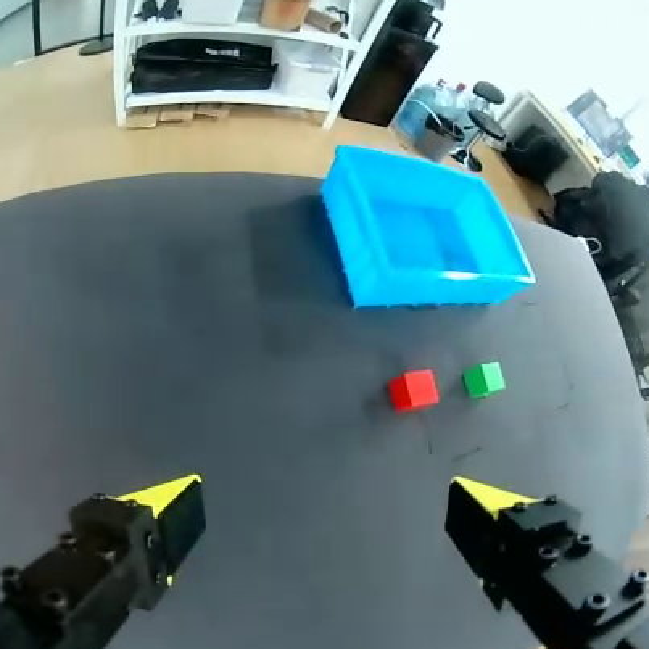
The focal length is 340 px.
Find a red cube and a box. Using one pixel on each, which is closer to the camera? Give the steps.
Red cube: at (413, 390), depth ≈ 28.5 cm
Box: at (425, 250), depth ≈ 38.5 cm
Compare the depths: 28.5 < 38.5
Closer to the camera: red cube
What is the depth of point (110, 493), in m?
0.199
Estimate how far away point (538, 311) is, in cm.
44.3
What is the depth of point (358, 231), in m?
0.295
